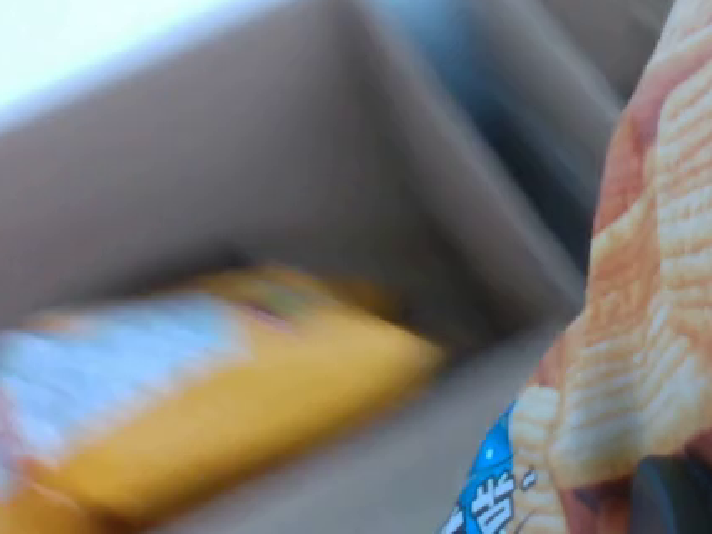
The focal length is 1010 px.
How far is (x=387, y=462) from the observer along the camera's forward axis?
320mm

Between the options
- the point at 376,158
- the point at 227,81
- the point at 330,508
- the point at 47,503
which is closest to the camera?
the point at 330,508

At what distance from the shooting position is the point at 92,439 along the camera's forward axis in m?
0.392

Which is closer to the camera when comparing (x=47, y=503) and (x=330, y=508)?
(x=330, y=508)

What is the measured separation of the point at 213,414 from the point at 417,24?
240 mm

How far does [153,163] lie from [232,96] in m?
0.049

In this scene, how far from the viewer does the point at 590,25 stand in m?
0.506

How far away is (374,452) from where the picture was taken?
12.72 inches

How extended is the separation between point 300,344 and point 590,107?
140mm

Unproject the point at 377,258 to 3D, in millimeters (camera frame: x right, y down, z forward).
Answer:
(12, -5, 568)

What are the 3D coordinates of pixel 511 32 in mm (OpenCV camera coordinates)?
(62, -94, 405)

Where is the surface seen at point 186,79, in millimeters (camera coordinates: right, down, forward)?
(-75, -83, 452)

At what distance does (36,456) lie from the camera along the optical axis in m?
0.390

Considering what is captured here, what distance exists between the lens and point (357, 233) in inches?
22.05

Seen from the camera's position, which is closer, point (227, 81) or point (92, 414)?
point (92, 414)

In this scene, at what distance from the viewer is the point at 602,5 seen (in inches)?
19.70

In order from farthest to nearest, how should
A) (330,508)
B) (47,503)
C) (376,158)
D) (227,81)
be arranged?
(376,158) > (227,81) > (47,503) > (330,508)

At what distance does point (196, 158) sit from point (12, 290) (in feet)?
0.367

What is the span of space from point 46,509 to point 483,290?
0.746ft

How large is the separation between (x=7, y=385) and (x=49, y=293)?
107 millimetres

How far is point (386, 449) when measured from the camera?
0.323 meters

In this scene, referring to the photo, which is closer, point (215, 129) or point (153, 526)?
point (153, 526)

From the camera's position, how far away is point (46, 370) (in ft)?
1.355
